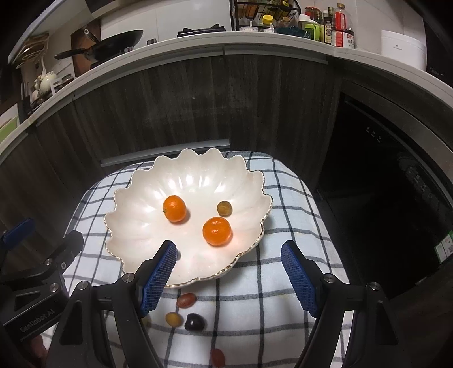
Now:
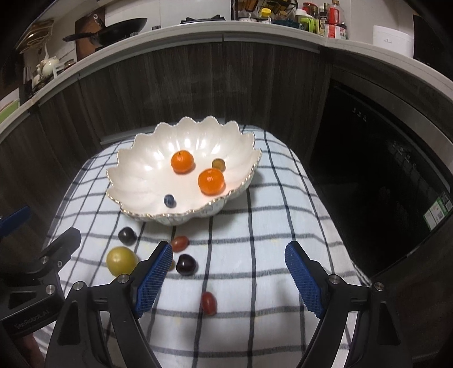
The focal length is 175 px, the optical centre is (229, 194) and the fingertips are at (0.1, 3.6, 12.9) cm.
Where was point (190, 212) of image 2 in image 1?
[196, 279]
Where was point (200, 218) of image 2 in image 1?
[206, 280]
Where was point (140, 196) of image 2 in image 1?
[141, 244]
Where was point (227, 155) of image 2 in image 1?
[233, 195]
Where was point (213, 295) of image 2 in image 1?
[221, 351]
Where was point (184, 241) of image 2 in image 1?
[191, 299]
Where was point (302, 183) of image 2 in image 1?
[315, 224]
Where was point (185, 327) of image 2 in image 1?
out of view
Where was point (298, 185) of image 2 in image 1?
[310, 229]
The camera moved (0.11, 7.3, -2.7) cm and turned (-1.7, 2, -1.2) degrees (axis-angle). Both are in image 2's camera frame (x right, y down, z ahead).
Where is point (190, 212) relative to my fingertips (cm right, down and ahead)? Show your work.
Match in image 1: (196, 279)
Lens distortion: too large to triangulate
Estimated depth ≈ 21.4 cm
Right of the camera = (x − centre x) × depth ÷ focal length = (190 − 229) × 21.4 ÷ 175 = -4.8 cm
Down from the camera = (y − centre y) × depth ÷ focal length = (212 − 194) × 21.4 ÷ 175 = 2.2 cm
Offset = (right, down, depth) − fingertips = (-4.8, 2.2, 21.4) − (0.1, 3.6, 12.9) = (-4.9, -1.4, 8.5) cm
Between the fingers? no
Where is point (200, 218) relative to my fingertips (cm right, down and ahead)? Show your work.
Match in image 1: (206, 280)
Lens distortion: too large to triangulate
Estimated depth ≈ 27.8 cm
Right of the camera = (x − centre x) × depth ÷ focal length = (200 − 229) × 27.8 ÷ 175 = -4.6 cm
Down from the camera = (y − centre y) × depth ÷ focal length = (218 − 194) × 27.8 ÷ 175 = 3.8 cm
Offset = (right, down, depth) − fingertips = (-4.6, 3.8, 27.8) − (0.1, 3.6, 12.9) = (-4.7, 0.2, 14.9) cm
Between the fingers? no
